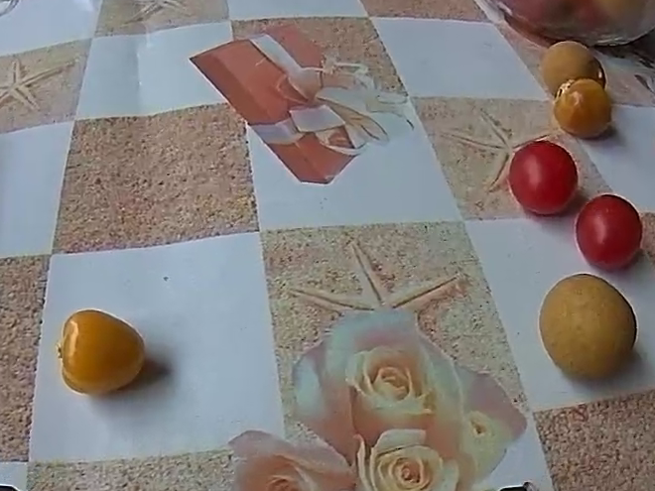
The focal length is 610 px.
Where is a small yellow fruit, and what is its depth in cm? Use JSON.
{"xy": [103, 350], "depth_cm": 14.1}
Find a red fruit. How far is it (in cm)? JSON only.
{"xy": [605, 225], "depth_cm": 15.9}
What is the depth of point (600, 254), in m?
0.161
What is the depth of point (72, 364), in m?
0.140
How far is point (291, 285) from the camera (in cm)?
16.8
